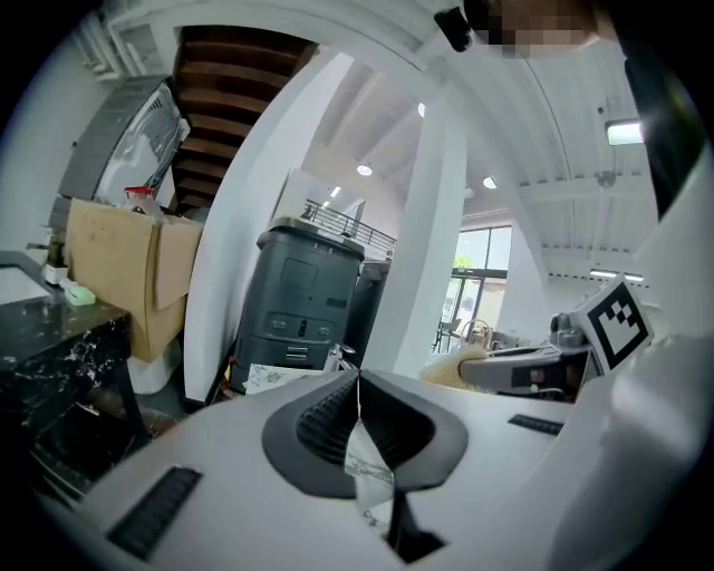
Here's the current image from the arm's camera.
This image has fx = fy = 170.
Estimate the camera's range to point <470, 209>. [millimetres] It's about 5220 millimetres away.
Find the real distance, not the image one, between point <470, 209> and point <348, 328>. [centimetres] Roughly 665 centimetres in a straight line.
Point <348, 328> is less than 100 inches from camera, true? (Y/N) Y.
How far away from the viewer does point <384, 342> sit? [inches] Somewhere near 30 inches.
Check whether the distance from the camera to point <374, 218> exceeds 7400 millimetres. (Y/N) N.
